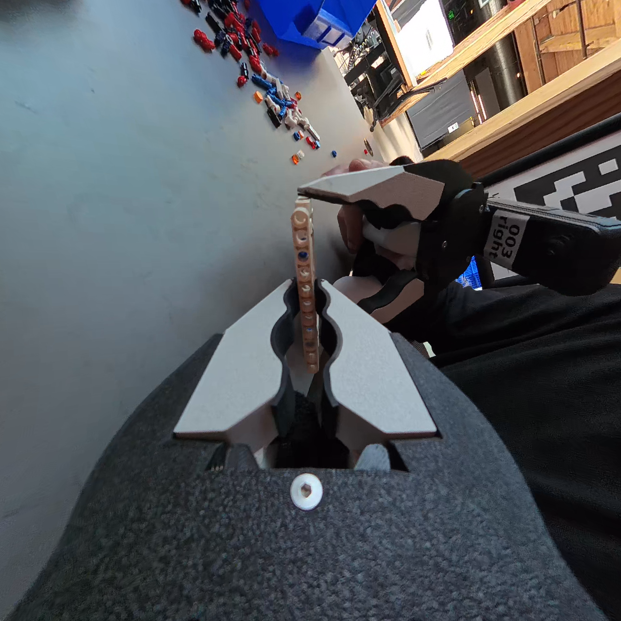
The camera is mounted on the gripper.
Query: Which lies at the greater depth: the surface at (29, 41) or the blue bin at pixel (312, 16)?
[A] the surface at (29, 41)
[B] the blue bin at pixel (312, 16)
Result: [B] the blue bin at pixel (312, 16)
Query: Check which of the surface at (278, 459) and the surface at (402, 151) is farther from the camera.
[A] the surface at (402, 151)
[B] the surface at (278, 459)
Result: [A] the surface at (402, 151)
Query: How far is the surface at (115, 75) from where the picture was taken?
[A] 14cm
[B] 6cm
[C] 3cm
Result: [A] 14cm
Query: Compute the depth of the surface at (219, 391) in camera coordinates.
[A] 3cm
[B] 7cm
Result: [B] 7cm
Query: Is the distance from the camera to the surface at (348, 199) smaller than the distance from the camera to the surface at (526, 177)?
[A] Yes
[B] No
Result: [A] Yes
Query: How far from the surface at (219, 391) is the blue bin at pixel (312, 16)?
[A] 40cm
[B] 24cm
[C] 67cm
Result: [A] 40cm
